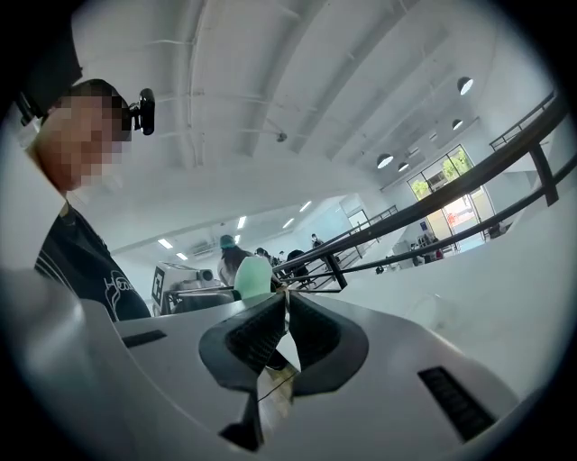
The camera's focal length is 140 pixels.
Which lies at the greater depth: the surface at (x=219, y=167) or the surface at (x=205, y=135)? the surface at (x=219, y=167)
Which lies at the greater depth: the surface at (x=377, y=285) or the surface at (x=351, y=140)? the surface at (x=351, y=140)
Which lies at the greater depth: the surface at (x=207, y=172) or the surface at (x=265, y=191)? the surface at (x=265, y=191)
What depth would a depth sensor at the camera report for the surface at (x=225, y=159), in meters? about 3.25 m
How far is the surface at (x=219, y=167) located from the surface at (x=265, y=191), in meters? about 1.40 m
